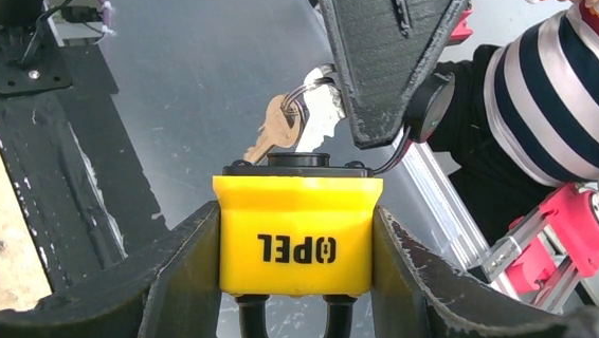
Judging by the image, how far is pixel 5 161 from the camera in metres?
0.417

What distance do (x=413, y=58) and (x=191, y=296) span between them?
9.0cm

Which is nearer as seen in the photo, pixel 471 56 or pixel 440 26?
pixel 440 26

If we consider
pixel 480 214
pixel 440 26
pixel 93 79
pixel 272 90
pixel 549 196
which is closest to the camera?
pixel 440 26

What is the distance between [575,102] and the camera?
2.538 ft

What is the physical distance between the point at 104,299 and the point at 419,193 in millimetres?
668

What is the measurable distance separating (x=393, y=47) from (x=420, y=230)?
1.864 feet

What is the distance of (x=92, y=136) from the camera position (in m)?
0.465

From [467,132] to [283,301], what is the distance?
656mm

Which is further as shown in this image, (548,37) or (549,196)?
(549,196)

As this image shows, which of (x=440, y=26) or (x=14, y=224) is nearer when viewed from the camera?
(x=440, y=26)

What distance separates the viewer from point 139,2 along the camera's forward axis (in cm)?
57.1

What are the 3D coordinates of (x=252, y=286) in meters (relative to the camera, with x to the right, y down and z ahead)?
(-0.012, 0.031, 0.125)

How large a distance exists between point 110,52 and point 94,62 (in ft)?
0.082

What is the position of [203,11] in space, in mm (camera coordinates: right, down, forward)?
(-132, -219, 623)

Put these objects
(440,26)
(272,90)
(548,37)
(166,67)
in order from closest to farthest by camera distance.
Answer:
(440,26) → (166,67) → (272,90) → (548,37)

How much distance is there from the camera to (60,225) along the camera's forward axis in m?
0.418

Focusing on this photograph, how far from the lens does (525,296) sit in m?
0.735

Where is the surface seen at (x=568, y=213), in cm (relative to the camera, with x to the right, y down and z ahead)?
(50.0, 8.3, 82.1)

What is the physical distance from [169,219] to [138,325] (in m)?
0.412

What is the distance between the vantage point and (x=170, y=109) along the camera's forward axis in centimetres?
52.7

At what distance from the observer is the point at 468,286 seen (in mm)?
83

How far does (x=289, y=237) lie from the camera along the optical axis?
0.125 m
